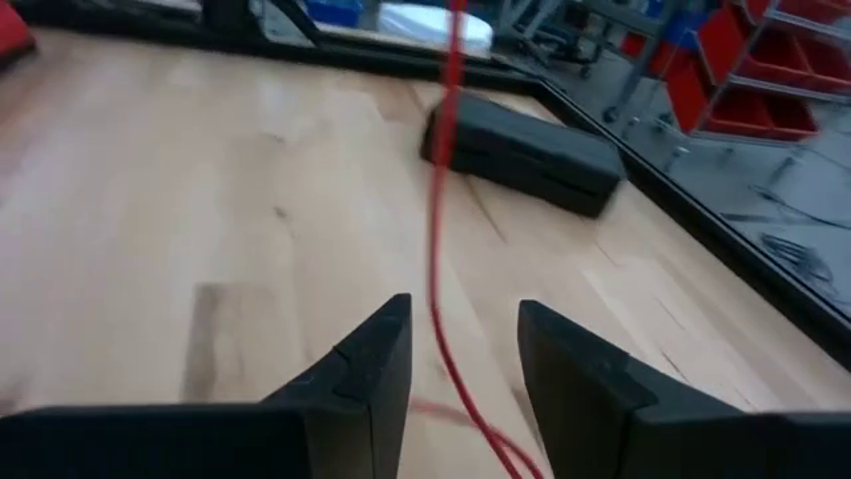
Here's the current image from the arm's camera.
Give the true size of the black case at pixel column 545, row 159 along its longest axis. I need it in mm. No need to be exact. Leave out the unit. 124
What's the z-distance of the black case at pixel column 545, row 159 from the camera? I need it in mm. No need to be exact. Leave out the unit. 321
